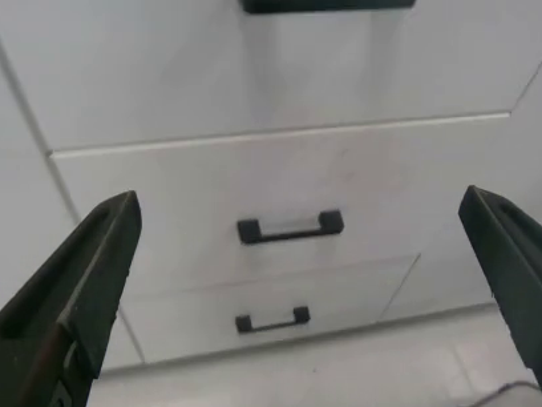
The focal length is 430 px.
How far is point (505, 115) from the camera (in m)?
0.389
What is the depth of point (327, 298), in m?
0.617
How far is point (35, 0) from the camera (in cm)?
23.3
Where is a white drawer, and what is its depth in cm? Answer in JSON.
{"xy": [146, 63], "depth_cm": 27.7}
